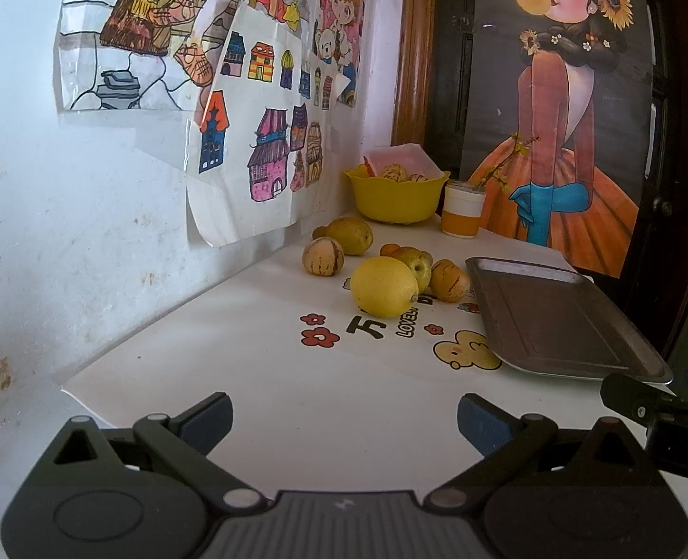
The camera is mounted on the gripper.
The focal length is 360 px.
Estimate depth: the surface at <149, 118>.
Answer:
22.1 cm
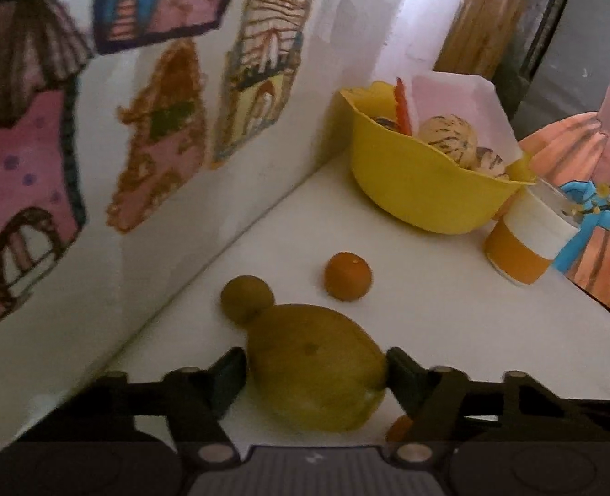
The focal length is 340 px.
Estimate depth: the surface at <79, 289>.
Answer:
8.6 cm
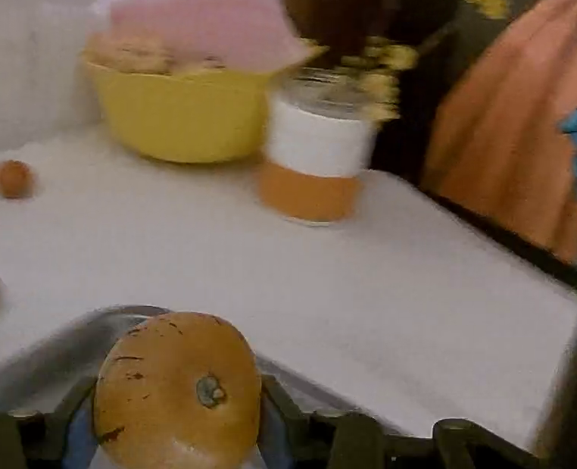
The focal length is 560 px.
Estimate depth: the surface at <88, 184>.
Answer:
44.0 cm
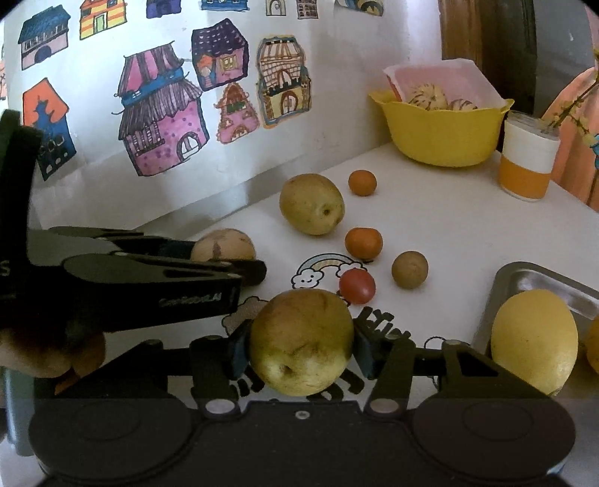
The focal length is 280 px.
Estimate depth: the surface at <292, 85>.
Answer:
26.9 cm
